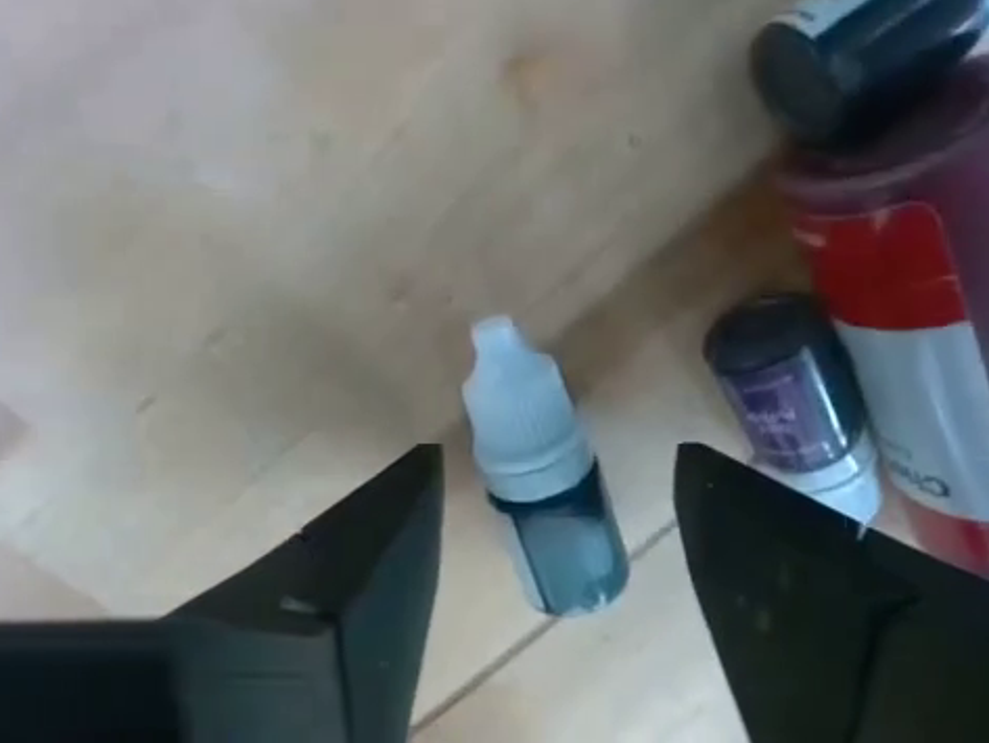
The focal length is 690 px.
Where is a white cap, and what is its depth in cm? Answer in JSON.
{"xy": [534, 451], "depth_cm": 10.0}
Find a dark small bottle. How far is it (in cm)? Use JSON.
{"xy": [854, 53], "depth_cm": 8.5}
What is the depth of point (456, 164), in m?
0.099
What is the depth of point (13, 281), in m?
0.095
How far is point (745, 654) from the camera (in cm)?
8.7
